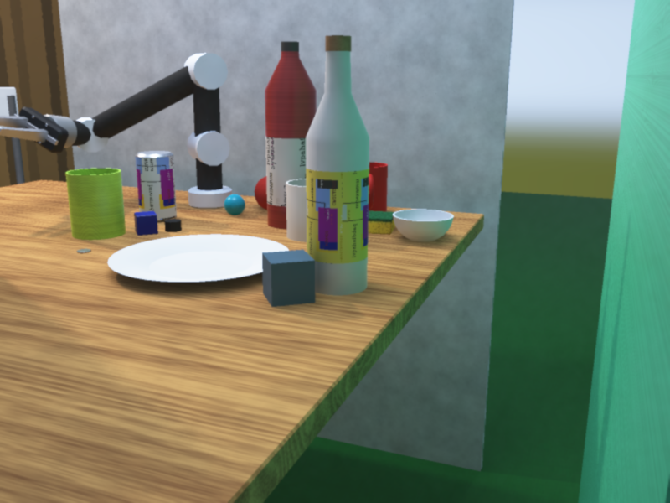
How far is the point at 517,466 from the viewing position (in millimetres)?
1577

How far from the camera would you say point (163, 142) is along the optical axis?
1.663 metres

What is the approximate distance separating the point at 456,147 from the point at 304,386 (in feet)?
3.076

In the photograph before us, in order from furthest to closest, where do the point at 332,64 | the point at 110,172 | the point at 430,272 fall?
1. the point at 110,172
2. the point at 430,272
3. the point at 332,64

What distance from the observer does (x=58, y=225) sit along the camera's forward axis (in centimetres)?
117.1

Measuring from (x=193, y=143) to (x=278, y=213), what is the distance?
11.05 inches

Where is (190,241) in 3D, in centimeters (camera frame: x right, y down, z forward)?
(-22.0, -1.6, 100.8)

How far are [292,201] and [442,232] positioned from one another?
0.243m

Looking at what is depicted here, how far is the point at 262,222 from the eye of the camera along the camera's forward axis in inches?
47.13

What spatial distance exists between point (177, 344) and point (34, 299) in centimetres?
23.9

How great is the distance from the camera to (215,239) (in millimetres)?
1017

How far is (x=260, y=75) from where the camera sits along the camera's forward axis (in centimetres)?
152.2

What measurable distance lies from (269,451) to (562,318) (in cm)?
226.4

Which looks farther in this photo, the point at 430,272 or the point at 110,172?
the point at 110,172

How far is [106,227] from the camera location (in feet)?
3.510

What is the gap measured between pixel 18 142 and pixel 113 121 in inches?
56.00

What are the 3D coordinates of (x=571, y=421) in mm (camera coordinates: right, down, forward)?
(637, 457, 1785)

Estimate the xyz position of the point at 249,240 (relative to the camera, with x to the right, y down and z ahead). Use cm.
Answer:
(-13.1, -1.7, 100.8)

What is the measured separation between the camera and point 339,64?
75.6 centimetres

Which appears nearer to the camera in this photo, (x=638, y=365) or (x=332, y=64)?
(x=638, y=365)

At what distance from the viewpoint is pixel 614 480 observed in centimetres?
46.9

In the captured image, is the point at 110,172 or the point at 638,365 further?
the point at 110,172

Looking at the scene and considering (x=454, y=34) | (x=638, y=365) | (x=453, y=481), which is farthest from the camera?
(x=453, y=481)
